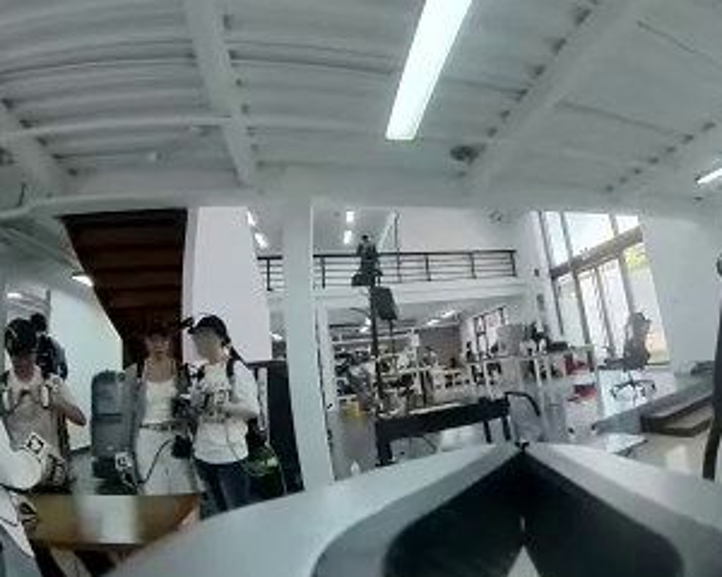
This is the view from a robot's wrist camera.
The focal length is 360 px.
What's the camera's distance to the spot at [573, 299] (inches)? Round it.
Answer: 183 in, roughly.
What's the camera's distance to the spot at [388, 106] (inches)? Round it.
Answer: 93 in, roughly.
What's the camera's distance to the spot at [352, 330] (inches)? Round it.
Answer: 210 in, roughly.
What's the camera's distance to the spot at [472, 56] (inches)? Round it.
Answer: 72 in, roughly.
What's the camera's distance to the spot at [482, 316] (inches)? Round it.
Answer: 198 in, roughly.
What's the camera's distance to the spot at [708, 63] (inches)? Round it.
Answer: 54 in, roughly.
